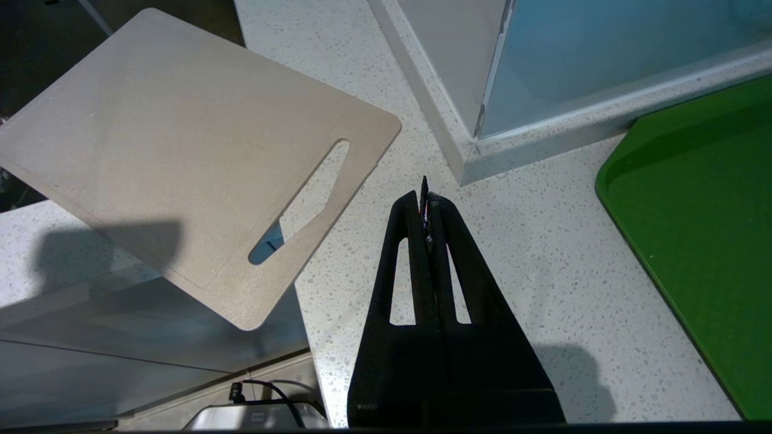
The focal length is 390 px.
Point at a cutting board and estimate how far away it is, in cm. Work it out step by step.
Location: (175, 139)
Opposite edges: (120, 245), (251, 53)
Apparent size = √((251 - 120)² + (245 - 53)²) = 232 px
Actual size ≈ 24.5 cm
Distance = focal length · actual size / apparent size = 390 · 24.5 / 232 = 41.2 cm
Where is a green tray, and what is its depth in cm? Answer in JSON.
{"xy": [684, 176], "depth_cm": 34.4}
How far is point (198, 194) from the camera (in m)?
0.36
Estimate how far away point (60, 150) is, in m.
0.39
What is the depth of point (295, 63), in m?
0.44
